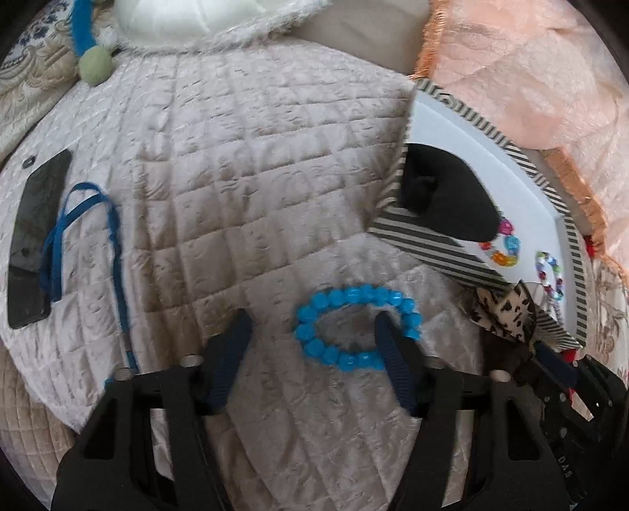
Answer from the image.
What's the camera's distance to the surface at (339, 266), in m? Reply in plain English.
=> The surface at (339, 266) sits 0.141m from the camera.
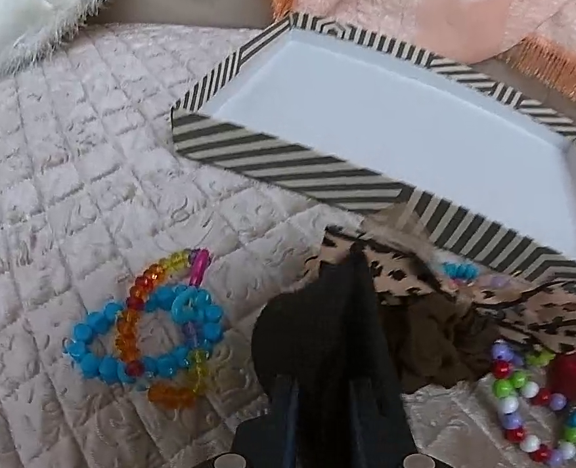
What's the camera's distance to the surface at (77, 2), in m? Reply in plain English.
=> The surface at (77, 2) sits 0.319m from the camera.
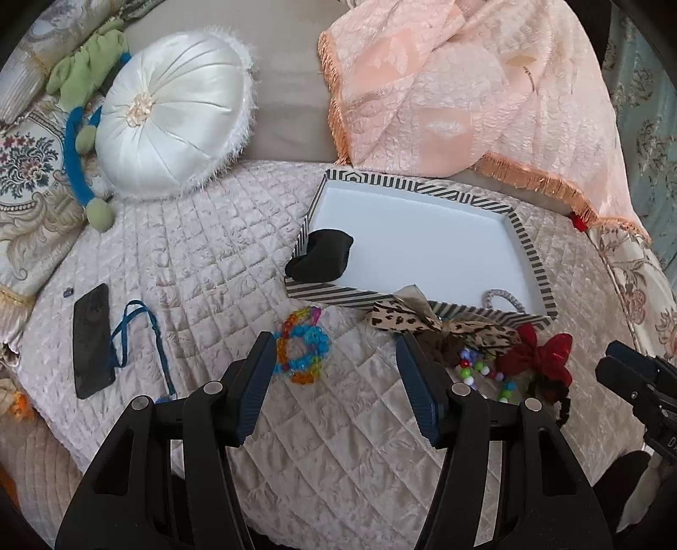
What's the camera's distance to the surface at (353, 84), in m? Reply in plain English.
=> The surface at (353, 84) sits 0.363m from the camera.
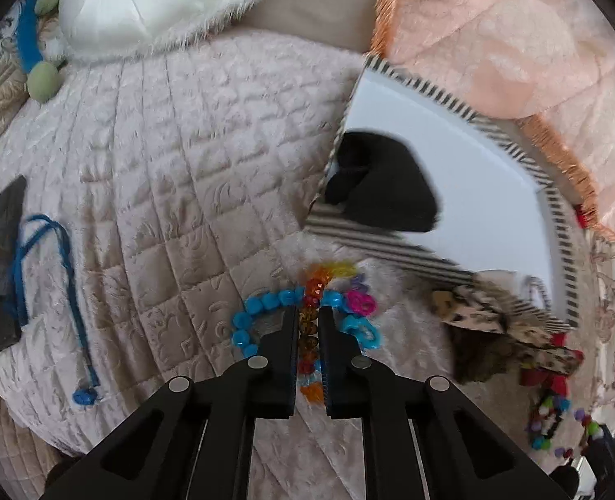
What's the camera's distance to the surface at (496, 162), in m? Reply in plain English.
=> The surface at (496, 162) sits 0.255m from the camera.
